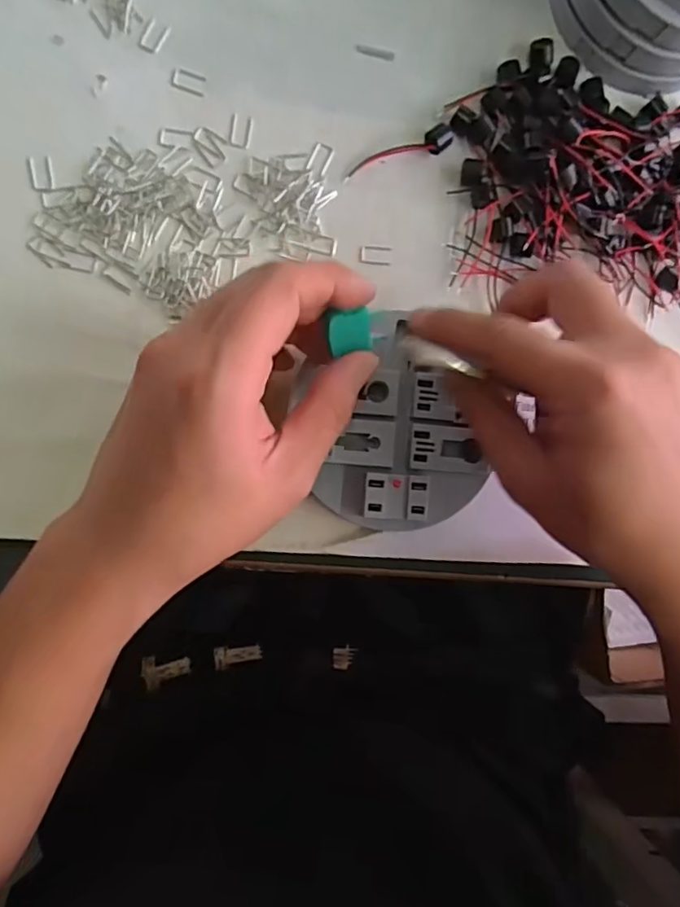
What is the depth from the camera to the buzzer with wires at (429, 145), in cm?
29.0
